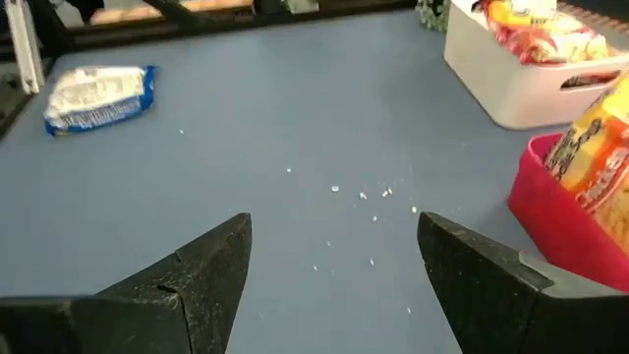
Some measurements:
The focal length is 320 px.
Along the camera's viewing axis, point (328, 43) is 0.516 metres out.
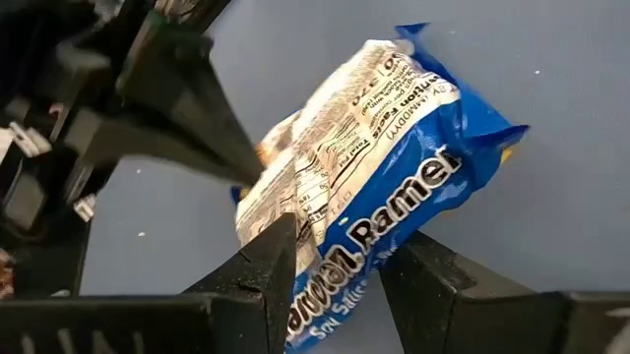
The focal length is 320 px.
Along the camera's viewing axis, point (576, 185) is 0.105 metres out.
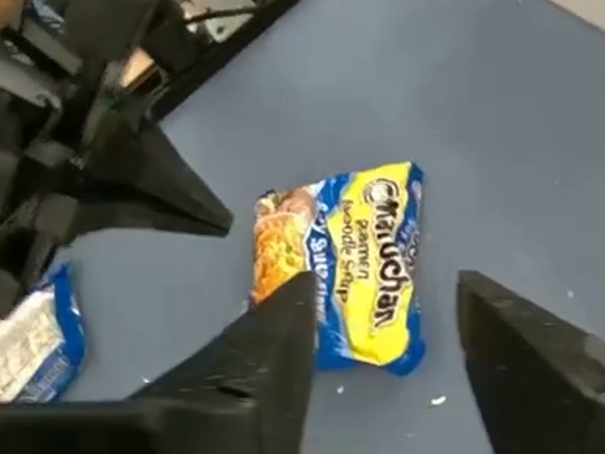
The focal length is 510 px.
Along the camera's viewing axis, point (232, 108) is 0.460 metres out.
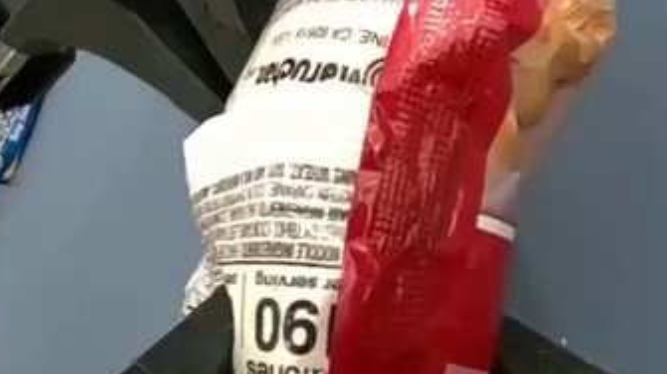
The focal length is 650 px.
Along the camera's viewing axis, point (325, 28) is 0.083 metres out.
